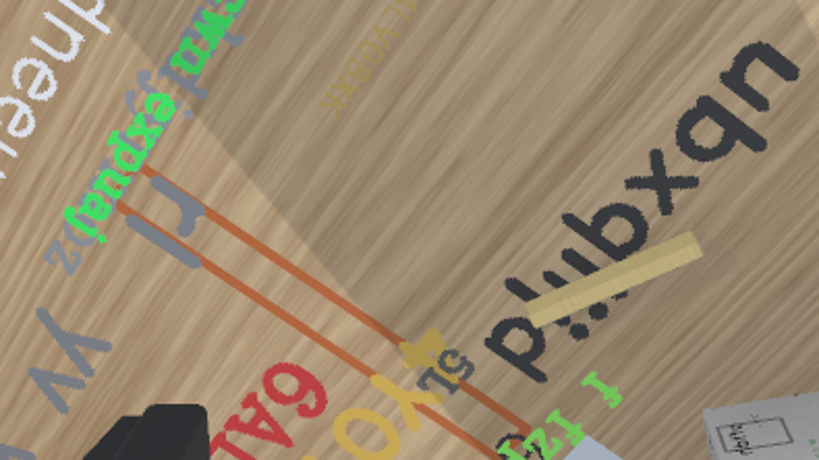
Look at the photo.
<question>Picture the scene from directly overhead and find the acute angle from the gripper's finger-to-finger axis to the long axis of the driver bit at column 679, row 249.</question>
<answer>28 degrees</answer>
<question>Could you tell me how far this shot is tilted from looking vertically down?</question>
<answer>23 degrees</answer>
